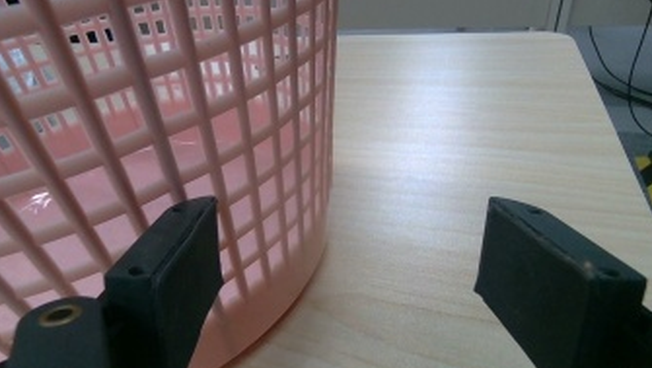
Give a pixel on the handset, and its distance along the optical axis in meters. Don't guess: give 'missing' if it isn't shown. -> missing
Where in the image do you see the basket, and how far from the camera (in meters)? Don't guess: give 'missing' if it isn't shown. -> (92, 106), 0.081 metres
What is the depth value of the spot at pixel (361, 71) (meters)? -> 0.381 metres
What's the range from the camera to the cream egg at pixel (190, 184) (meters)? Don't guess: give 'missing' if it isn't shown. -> missing
